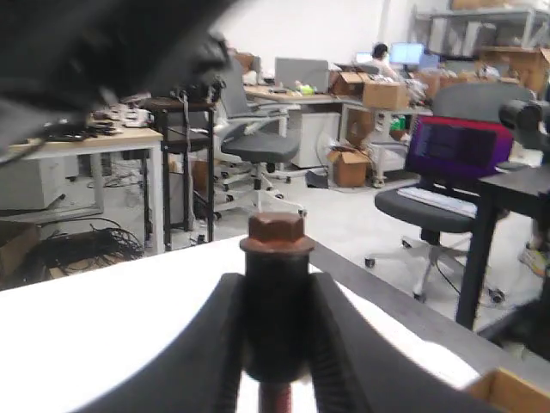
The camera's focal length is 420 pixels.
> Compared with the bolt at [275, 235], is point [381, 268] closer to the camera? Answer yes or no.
no
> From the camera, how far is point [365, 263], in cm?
~227.0 cm
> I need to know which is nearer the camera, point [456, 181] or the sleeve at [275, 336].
the sleeve at [275, 336]
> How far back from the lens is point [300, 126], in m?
~3.740 m
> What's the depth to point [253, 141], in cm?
~291.9 cm
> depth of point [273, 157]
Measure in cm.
~264.0 cm
